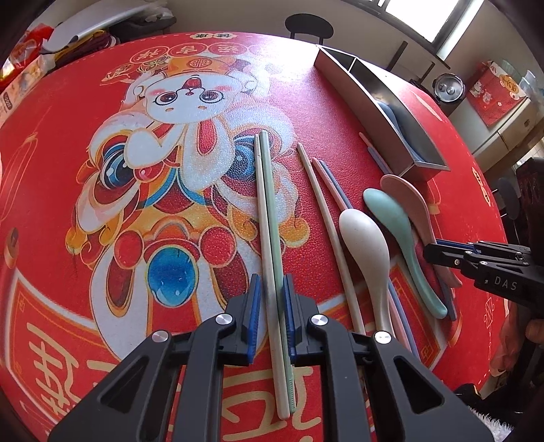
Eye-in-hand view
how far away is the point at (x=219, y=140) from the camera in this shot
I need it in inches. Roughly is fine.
7 in
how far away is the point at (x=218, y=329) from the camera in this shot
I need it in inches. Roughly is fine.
3 in
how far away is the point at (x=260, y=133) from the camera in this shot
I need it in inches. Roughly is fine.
7 in
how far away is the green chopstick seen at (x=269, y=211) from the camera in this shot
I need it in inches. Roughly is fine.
6 in
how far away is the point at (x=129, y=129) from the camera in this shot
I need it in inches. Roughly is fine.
6 in
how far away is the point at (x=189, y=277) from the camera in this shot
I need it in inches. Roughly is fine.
5 in
